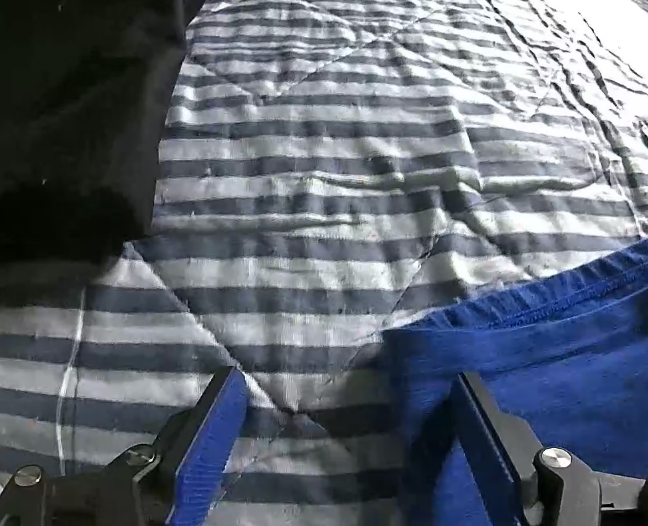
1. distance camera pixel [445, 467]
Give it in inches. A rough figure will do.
5
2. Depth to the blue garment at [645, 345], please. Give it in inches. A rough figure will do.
5
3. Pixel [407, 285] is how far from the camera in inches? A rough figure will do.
6
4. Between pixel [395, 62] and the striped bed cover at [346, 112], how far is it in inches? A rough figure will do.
2
